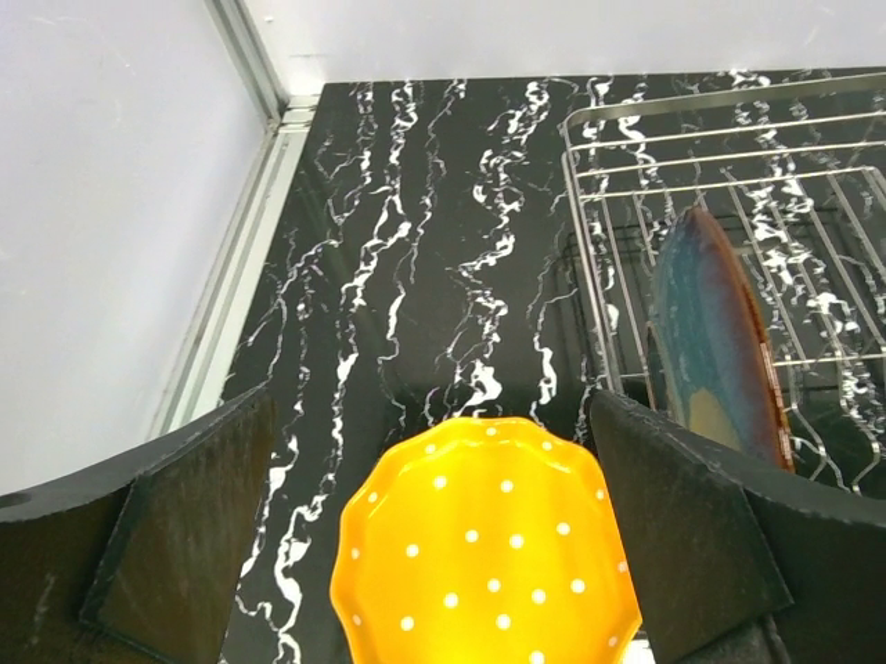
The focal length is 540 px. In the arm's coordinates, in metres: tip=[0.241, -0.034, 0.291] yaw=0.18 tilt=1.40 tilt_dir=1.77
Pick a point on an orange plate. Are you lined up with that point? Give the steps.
Orange plate: at (481, 554)
Spot straight below the gripper: (481, 551)
Gap right in the image ≈ 0.000 m
Gap up in the image ≈ -0.001 m
Image right, in the arm's axes = (cos(yaw), sin(yaw)) = (cos(0.18), sin(0.18)) = (0.984, 0.179)
Image up, in the arm's axes = (-sin(yaw), cos(yaw)) = (-0.179, 0.984)
Move = gap right × image right + gap up × image up = 0.000 × (0.984, 0.179) + (-0.001) × (-0.179, 0.984) = (0.000, -0.001) m
Target = tip + move = (0.241, -0.034) + (0.000, -0.001) = (0.241, -0.035) m
Distance to move = √(0.000² + (-0.001)²) = 0.001 m
Lined up (within 0.02 m)? 0.001 < 0.02, so yes
